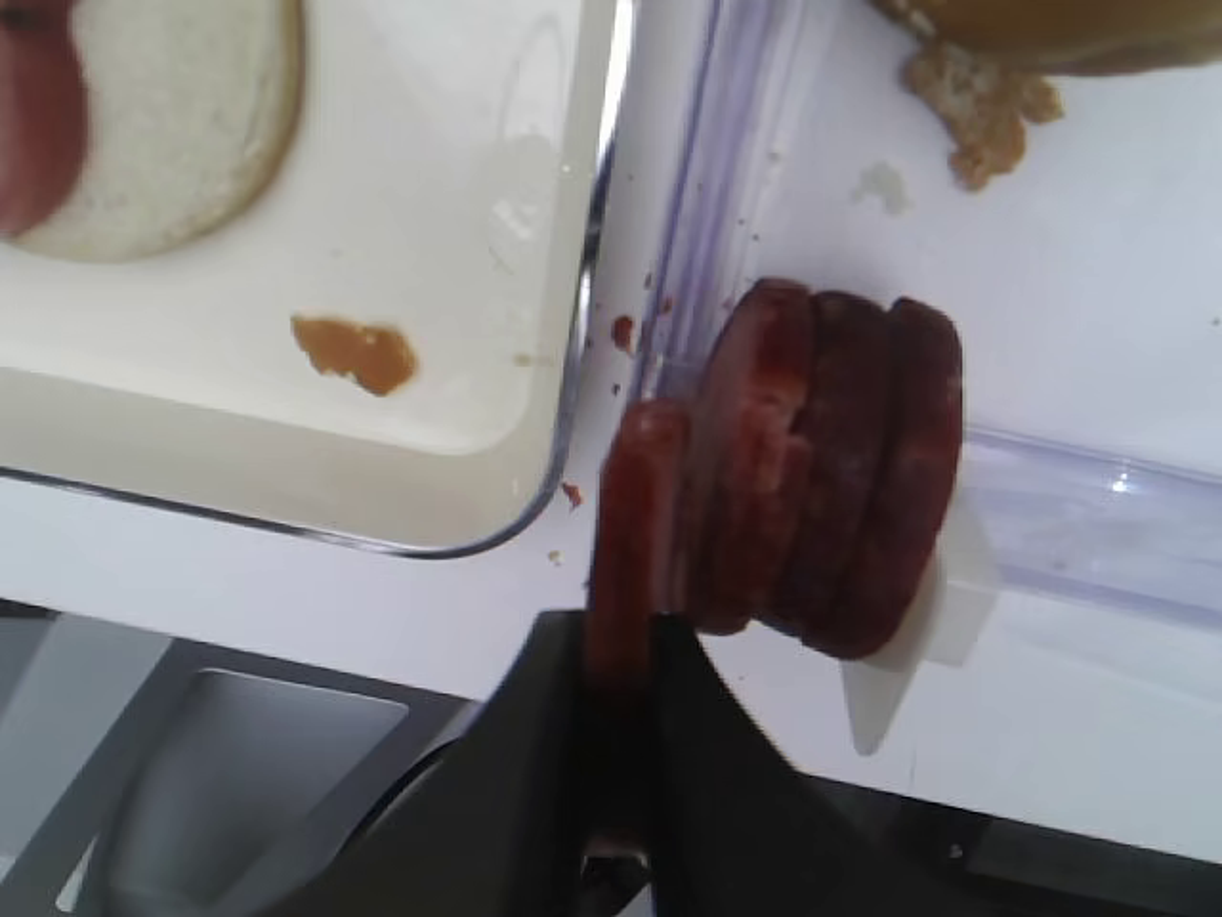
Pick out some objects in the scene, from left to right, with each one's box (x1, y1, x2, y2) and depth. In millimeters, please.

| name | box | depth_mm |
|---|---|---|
| clear plastic tray | [0, 0, 634, 558] | 173 |
| gray plastic container | [0, 619, 472, 917] | 419 |
| round bread bun | [15, 0, 302, 262] | 159 |
| brown food crumb | [292, 315, 418, 397] | 191 |
| brown food crumb | [611, 315, 634, 355] | 186 |
| clear plastic tray | [636, 0, 1222, 623] | 172 |
| brown food crumb | [903, 42, 1064, 191] | 158 |

